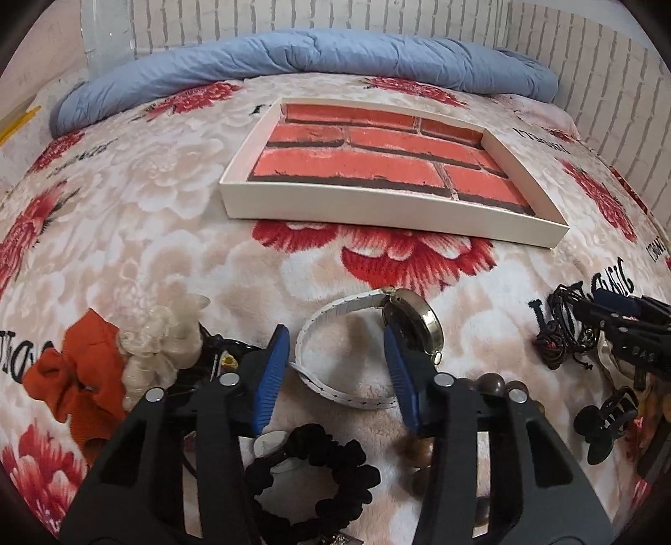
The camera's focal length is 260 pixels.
Q1. Give me the depth of the white watch at 369,340.
A1. About 14.4cm

Q2. Say whether the spot at pixel 495,95 sits closer to the lens than the spot at pixel 495,366 does. Return a boolean.
A2. False

Q3. Depth to the spot at pixel 279,155, please.
A3. About 25.8cm

Q4. So how much further back is the spot at pixel 467,62 than the spot at pixel 246,231, then?
A4. About 39.7cm

